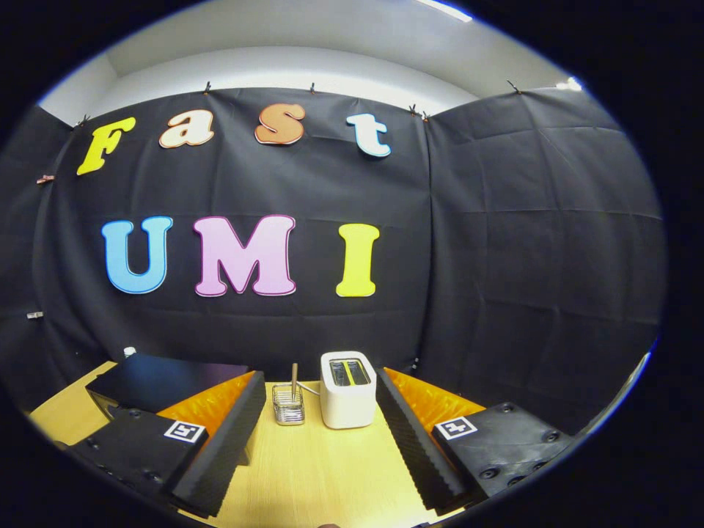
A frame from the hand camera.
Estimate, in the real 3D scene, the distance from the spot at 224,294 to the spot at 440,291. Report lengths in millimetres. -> 900 millimetres
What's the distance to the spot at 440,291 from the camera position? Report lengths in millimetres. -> 1028 millimetres
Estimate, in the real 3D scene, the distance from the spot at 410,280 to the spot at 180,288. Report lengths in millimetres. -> 964 millimetres
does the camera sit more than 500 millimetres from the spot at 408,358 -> yes
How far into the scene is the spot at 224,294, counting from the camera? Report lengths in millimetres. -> 784 millimetres
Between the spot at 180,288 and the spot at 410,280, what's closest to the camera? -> the spot at 180,288
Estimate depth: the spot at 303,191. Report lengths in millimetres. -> 885 millimetres
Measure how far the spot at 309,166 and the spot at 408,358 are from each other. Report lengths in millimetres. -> 1109 millimetres
